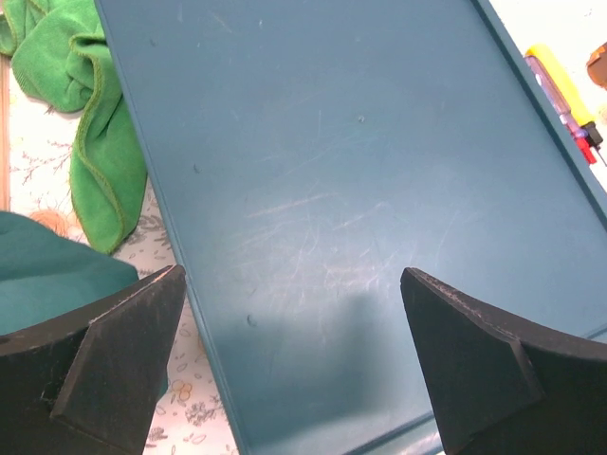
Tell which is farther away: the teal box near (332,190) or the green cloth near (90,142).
green cloth
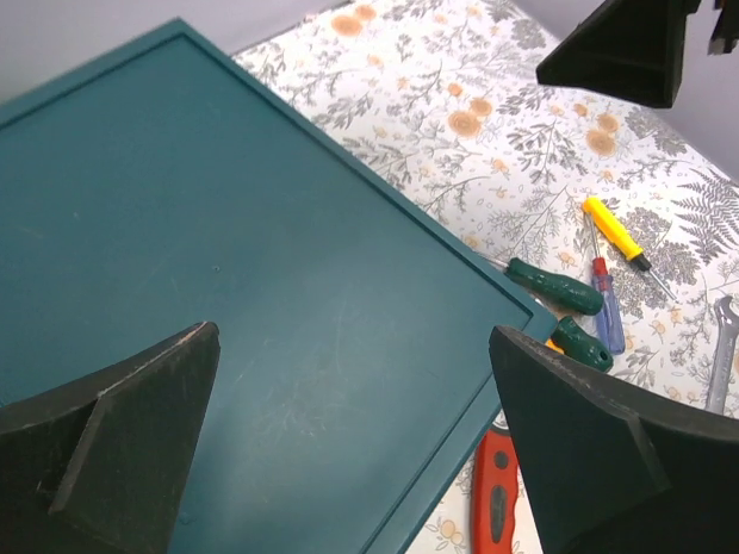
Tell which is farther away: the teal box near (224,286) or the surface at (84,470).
teal box near (224,286)
